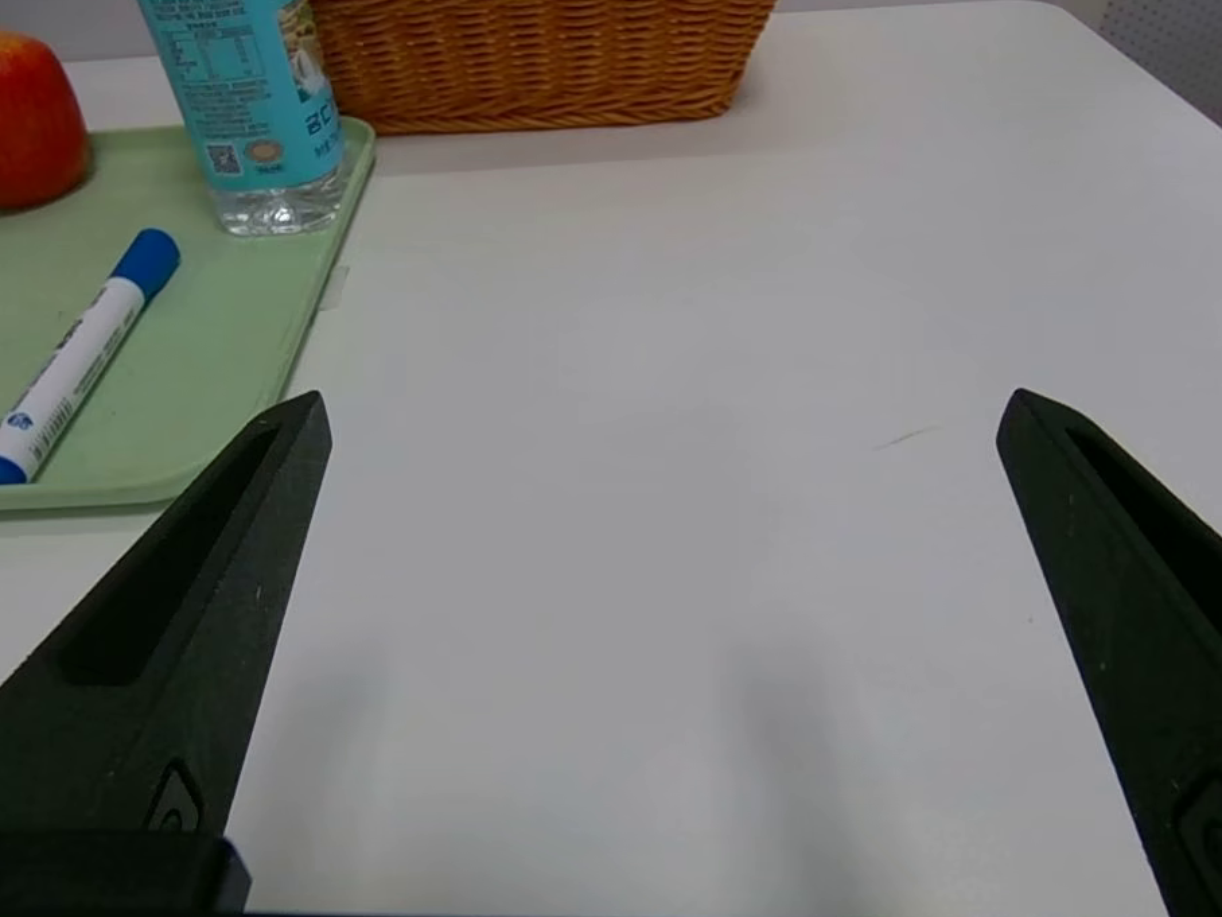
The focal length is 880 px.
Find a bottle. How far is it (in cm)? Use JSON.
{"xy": [229, 15], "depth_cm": 31.1}
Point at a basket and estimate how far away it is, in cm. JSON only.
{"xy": [467, 49], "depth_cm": 41.6}
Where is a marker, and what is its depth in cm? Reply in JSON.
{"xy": [14, 453], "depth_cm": 25.7}
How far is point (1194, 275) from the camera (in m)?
0.321
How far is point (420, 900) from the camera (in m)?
0.168
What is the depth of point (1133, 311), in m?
0.304
